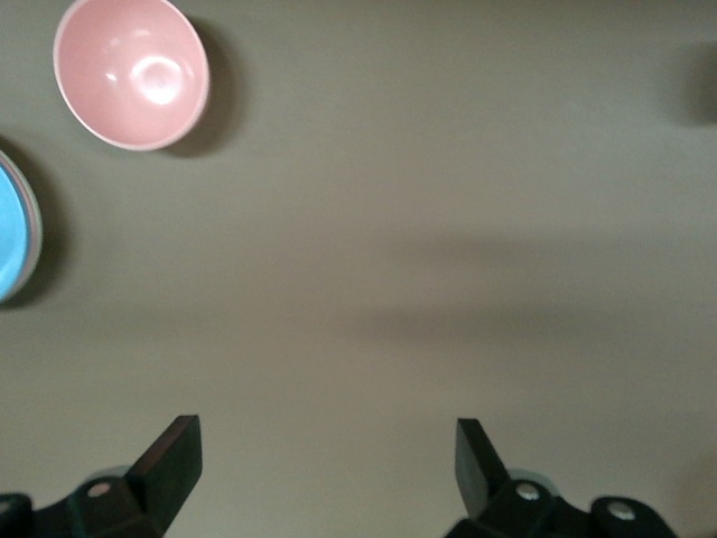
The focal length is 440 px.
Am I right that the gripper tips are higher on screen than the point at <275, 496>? yes
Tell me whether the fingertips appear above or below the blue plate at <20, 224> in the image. below
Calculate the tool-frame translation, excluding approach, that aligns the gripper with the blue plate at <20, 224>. left 32.9 centimeters / up 7.4 centimeters
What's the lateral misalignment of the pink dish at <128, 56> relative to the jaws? left 21.5 centimeters
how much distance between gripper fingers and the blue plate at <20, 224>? 43.9 centimeters
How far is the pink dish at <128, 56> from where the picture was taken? 42.0 centimeters
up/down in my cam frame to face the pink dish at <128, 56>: up
